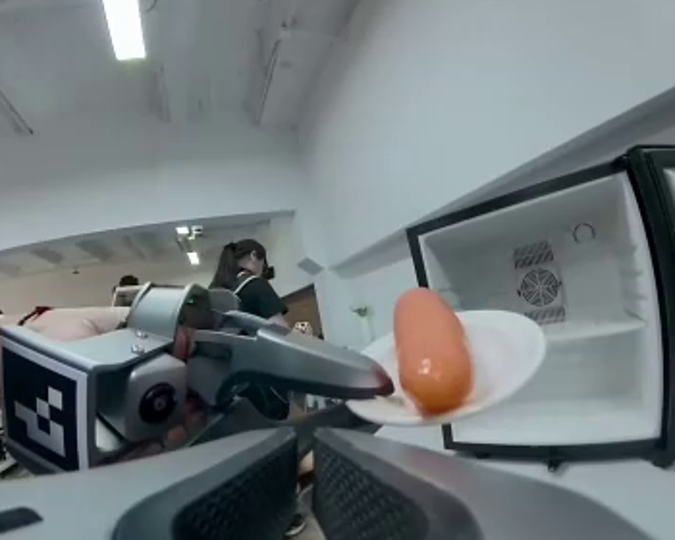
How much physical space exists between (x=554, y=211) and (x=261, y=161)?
9.692 ft

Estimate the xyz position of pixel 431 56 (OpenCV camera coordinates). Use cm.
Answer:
(50.9, -110.0, 133.8)

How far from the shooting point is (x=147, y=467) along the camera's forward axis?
59 mm

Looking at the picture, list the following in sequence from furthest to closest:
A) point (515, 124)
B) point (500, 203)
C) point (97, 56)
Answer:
point (97, 56)
point (515, 124)
point (500, 203)

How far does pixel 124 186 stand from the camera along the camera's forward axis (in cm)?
232.0

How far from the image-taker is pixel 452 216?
53.4 cm

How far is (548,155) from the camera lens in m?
0.971

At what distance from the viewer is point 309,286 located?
336.5cm

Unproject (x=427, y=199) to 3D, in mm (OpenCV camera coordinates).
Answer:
(504, -393, 1617)

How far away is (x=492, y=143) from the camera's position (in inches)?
46.19

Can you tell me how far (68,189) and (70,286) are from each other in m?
2.289

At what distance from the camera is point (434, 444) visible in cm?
59.8

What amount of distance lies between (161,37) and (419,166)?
6.932ft

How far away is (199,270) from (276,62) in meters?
3.282

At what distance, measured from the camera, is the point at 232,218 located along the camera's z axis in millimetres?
2811

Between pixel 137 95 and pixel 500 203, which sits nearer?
pixel 500 203

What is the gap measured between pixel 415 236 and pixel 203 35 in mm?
2517

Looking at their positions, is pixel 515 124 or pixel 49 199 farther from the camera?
pixel 49 199

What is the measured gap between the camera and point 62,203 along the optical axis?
2034 mm

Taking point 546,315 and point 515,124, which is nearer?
point 546,315

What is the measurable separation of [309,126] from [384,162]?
130.8 centimetres

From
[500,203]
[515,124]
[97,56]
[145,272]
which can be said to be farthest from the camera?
[145,272]

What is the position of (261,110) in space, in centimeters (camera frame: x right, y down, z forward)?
(-75.3, -167.6, 279.7)
